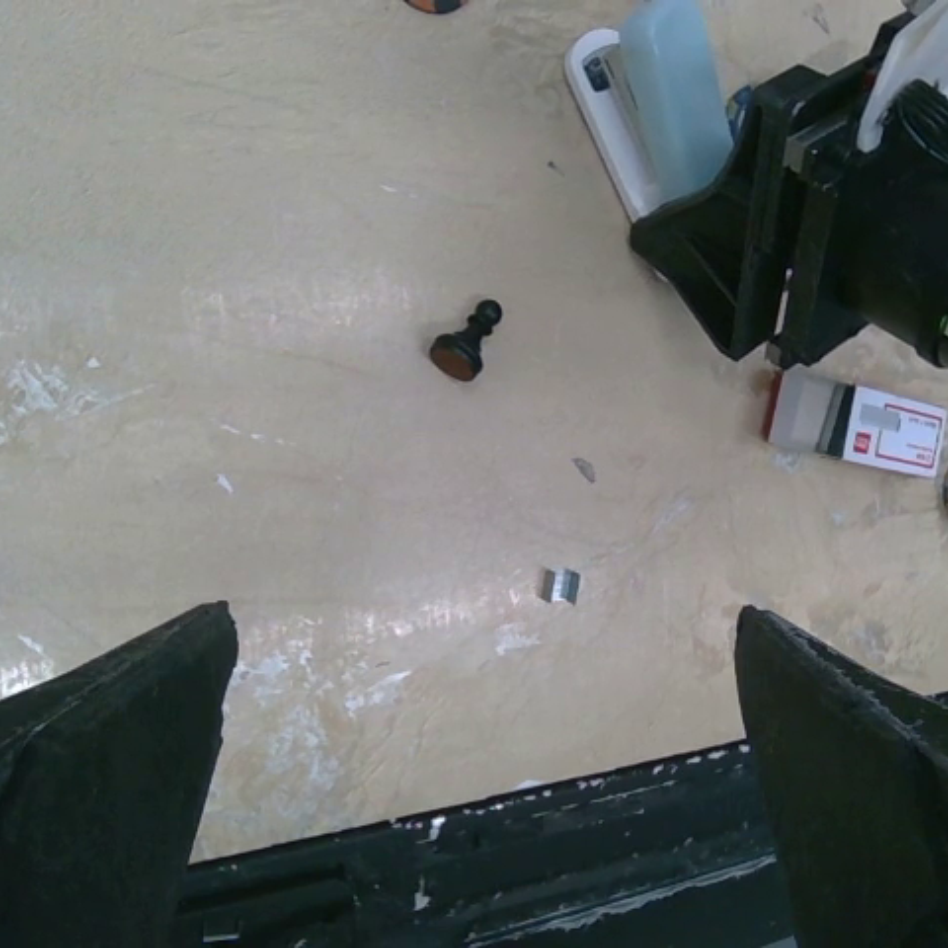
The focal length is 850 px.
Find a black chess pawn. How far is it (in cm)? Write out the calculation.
Location: (457, 350)
Endpoints: (443, 369), (501, 312)
Apparent size = √((501 − 443)² + (369 − 312)²) = 81 px
True size ≈ 3.2 cm
Depth = focal length × true size / apparent size = 850 × 3.2 / 81 = 33.6 cm
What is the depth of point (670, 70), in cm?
30.1
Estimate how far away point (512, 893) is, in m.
0.37
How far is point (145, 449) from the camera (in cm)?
29.1
